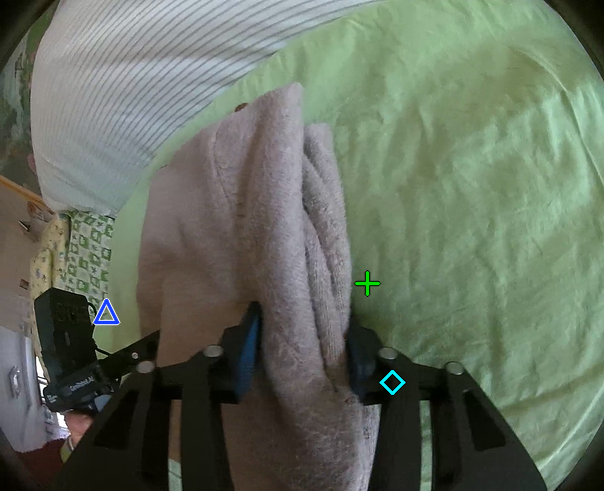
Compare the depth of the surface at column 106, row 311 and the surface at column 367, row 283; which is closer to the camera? The surface at column 367, row 283.
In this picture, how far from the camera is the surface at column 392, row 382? 2.4 inches.
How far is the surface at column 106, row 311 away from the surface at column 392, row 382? 31.6 inches.
